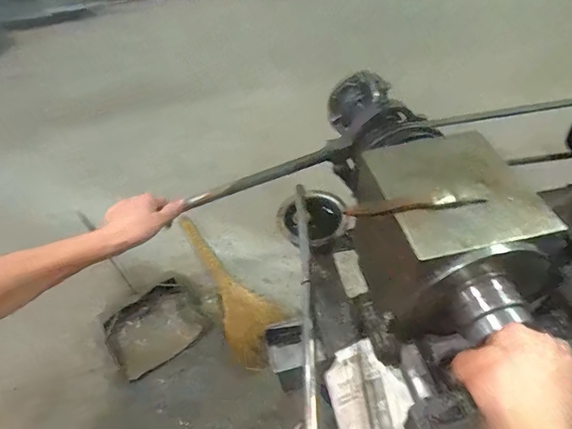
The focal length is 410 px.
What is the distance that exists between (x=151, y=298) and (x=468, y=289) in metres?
1.368

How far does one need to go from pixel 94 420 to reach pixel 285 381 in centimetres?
93.5

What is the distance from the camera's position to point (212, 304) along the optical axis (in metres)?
1.591

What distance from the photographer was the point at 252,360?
1406 millimetres

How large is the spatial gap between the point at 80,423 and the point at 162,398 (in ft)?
0.894

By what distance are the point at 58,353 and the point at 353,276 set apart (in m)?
1.229

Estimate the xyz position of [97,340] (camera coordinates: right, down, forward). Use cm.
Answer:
(-67.6, 45.2, 145.7)

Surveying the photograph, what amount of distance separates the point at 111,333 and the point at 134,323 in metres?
0.085

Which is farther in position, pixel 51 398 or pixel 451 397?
pixel 51 398

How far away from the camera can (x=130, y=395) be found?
1369 mm

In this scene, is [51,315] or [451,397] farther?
[51,315]

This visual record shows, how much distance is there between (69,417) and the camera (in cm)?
134.3

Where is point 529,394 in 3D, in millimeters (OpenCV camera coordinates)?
(183, 135, 306)

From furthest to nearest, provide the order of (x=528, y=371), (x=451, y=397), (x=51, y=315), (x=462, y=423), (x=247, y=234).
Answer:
(x=247, y=234)
(x=51, y=315)
(x=451, y=397)
(x=462, y=423)
(x=528, y=371)

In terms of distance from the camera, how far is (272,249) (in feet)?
5.567

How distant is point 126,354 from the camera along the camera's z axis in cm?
143.9

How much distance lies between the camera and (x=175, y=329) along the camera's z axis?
4.916 feet

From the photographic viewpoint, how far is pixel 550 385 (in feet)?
1.021

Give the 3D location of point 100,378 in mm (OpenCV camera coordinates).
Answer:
(-641, 565, 1403)

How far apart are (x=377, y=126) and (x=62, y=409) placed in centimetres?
139.6

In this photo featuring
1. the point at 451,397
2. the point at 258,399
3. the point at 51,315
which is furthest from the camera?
the point at 51,315

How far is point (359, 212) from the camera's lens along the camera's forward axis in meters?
0.444

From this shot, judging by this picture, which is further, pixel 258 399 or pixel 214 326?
pixel 214 326
